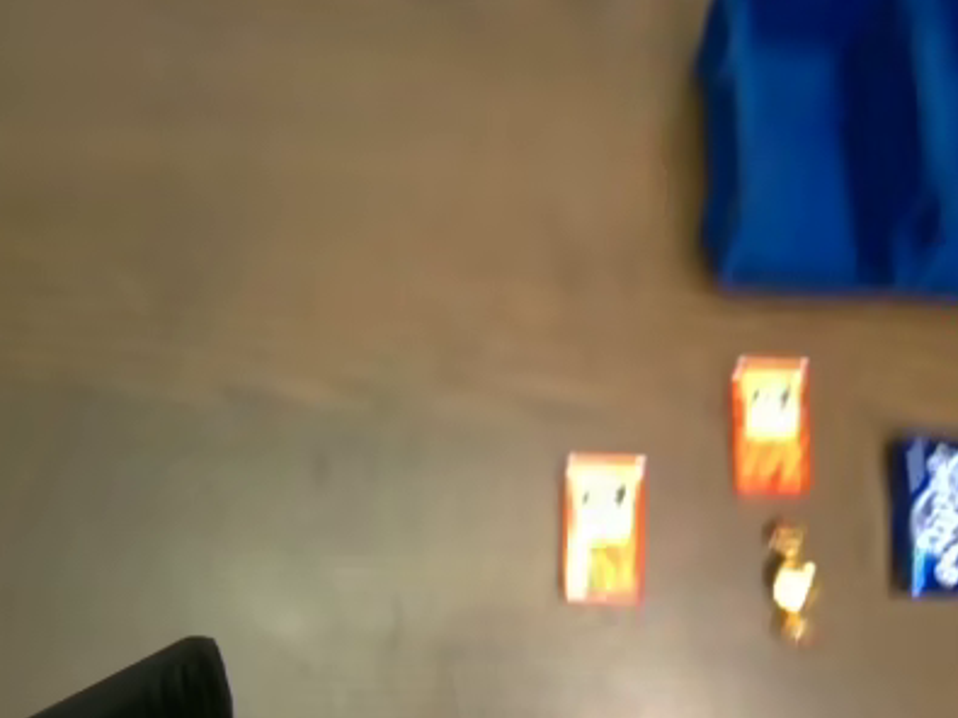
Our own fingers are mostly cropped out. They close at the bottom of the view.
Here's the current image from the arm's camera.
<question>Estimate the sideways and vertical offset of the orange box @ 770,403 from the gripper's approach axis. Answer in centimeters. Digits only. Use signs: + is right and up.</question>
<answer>(7, -11)</answer>
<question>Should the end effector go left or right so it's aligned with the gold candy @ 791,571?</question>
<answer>right</answer>
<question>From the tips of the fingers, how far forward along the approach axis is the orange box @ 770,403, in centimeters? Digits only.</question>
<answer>29</answer>
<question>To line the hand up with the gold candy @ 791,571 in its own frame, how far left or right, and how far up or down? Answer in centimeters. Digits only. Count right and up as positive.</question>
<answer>(8, -17)</answer>
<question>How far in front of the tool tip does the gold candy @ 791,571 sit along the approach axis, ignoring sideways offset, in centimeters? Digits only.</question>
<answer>24</answer>
